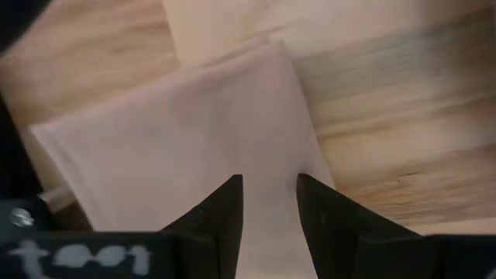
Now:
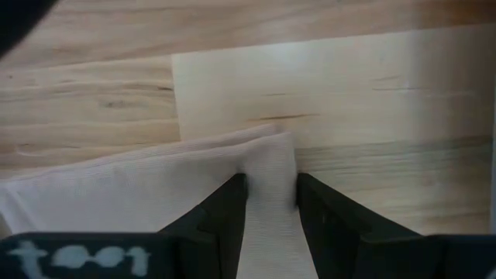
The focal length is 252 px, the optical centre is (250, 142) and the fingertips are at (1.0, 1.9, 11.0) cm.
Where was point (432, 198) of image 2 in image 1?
[441, 87]
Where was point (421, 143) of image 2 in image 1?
[419, 31]
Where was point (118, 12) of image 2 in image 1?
out of view
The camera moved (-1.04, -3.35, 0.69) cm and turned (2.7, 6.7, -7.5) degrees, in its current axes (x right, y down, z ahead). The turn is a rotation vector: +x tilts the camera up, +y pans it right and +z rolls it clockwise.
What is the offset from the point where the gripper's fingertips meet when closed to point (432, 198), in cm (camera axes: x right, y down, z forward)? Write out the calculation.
Same point in image 1: (441, 87)
Lens distortion: small
Without the rotation = (441, 87) rotated by (-2.7, -6.7, 7.5) degrees = (401, 124)
Parallax in y = 124 - 198 = -74 px
Pixels from centre = 124 - 142 = -18 px
Depth = (focal length * move down - pixels from centre * move ahead) / parallax = (252 * (-3.35) - (-18) * 0.69) / (-74) = (-844.2 - (-12.42)) / (-74) = -831.78 / (-74) = 11.2 cm
Right of the camera = (x - centre x) * depth / focal length = (432 - 250) * 11.2 / 252 = 8.1 cm
Down from the camera = (y - centre y) * depth / focal length = (198 - 142) * 11.2 / 252 = 2.5 cm
Offset = (right, down, depth) - fingertips = (8.1, 2.5, 11.2) - (1.0, 1.9, 11.0) = (7.1, 0.6, 0.2) cm
Between the fingers? no
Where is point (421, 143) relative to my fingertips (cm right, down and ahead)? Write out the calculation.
Same point in image 1: (419, 31)
Lens distortion: small
Without the rotation = (419, 31) rotated by (-2.7, -6.7, 7.5) degrees = (388, 71)
Parallax in y = 71 - 143 = -72 px
Pixels from centre = 71 - 142 = -71 px
Depth = (focal length * move down - pixels from centre * move ahead) / parallax = (252 * (-3.35) - (-71) * 0.69) / (-72) = (-844.2 - (-48.99)) / (-72) = -795.21 / (-72) = 11.0 cm
Right of the camera = (x - centre x) * depth / focal length = (421 - 250) * 11.0 / 252 = 7.5 cm
Down from the camera = (y - centre y) * depth / focal length = (143 - 142) * 11.0 / 252 = 0.0 cm
Offset = (right, down, depth) - fingertips = (7.5, 0.0, 11.0) - (1.0, 1.9, 11.0) = (6.5, -1.9, 0.0) cm
Between the fingers? no
